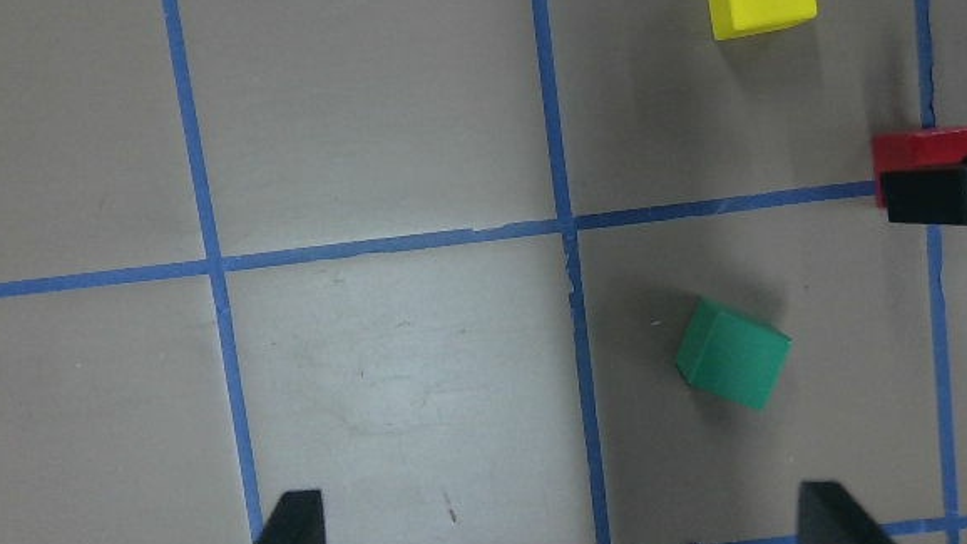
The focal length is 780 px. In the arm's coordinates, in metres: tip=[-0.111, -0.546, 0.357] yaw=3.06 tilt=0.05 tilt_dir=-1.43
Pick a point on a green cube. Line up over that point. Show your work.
Green cube: pixel (730, 355)
Where the gripper would land: (524, 276)
Offset right in the picture ~ 0.124 m
Offset up in the picture ~ -0.044 m
Picture right, in the arm's axes = (cos(yaw), sin(yaw)) = (cos(3.06), sin(3.06)) = (-0.997, 0.082)
Picture up, in the arm's axes = (-sin(yaw), cos(yaw)) = (-0.082, -0.997)
Move = offset right * picture right + offset up * picture up = 0.124 * (-0.997, 0.082) + (-0.044) * (-0.082, -0.997) = (-0.120, 0.054) m
Goal = tip + move = (-0.111, -0.546) + (-0.120, 0.054) = (-0.231, -0.492) m
Distance to move = sqrt((-0.120)**2 + 0.054**2) = 0.132 m
Already lined up (within 0.02 m)? 0.132 >= 0.02, so no
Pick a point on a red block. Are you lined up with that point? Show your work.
Red block: pixel (927, 146)
Where the gripper would land: (524, 276)
Offset right in the picture ~ 0.240 m
Offset up in the picture ~ 0.080 m
Picture right, in the arm's axes = (cos(yaw), sin(yaw)) = (cos(3.06), sin(3.06)) = (-0.997, 0.082)
Picture up, in the arm's axes = (-sin(yaw), cos(yaw)) = (-0.082, -0.997)
Move = offset right * picture right + offset up * picture up = 0.240 * (-0.997, 0.082) + 0.080 * (-0.082, -0.997) = (-0.246, -0.060) m
Goal = tip + move = (-0.111, -0.546) + (-0.246, -0.060) = (-0.357, -0.606) m
Distance to move = sqrt((-0.246)**2 + (-0.060)**2) = 0.253 m
Lined up (within 0.02 m)? 0.253 >= 0.02, so no
